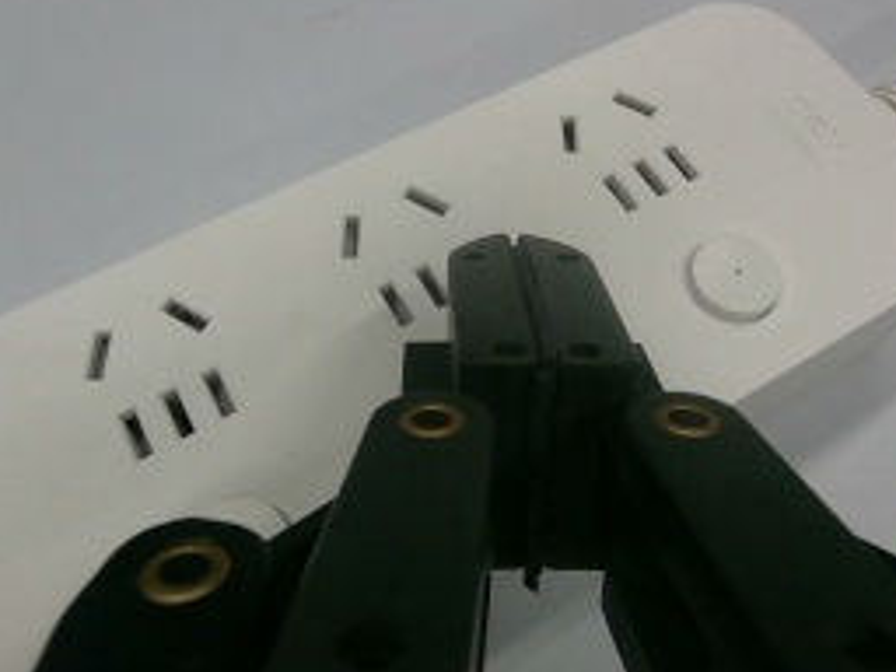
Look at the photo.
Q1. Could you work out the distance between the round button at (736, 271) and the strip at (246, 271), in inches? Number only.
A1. 3.1

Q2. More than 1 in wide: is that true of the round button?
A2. No.

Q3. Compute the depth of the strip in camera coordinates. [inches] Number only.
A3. 4.7

